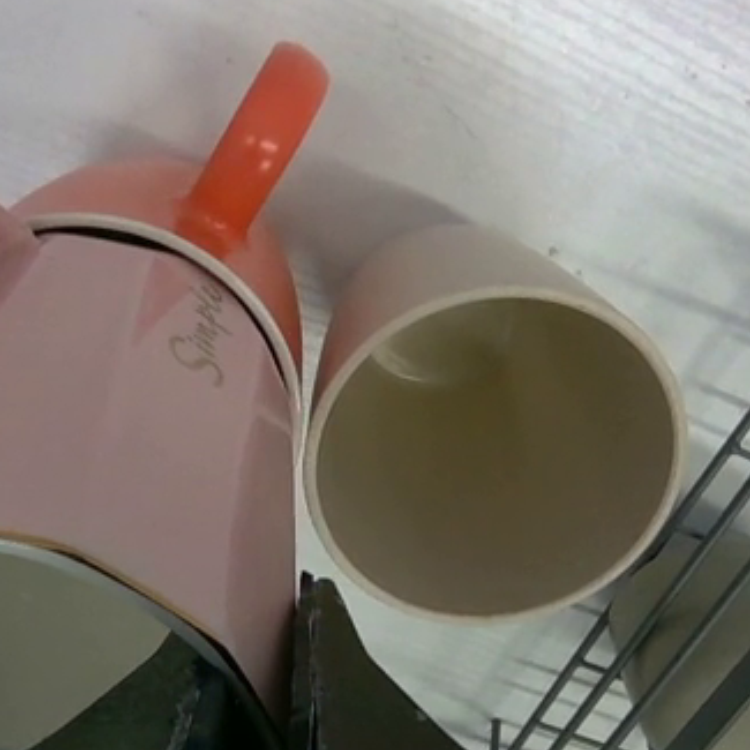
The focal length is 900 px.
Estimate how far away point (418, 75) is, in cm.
24.3
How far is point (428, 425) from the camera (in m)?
0.27
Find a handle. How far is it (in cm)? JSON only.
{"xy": [273, 116], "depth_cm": 17.6}
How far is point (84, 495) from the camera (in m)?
0.11
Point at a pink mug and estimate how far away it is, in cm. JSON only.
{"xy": [38, 485], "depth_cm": 10.4}
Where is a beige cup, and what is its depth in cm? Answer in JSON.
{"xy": [495, 451], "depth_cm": 25.3}
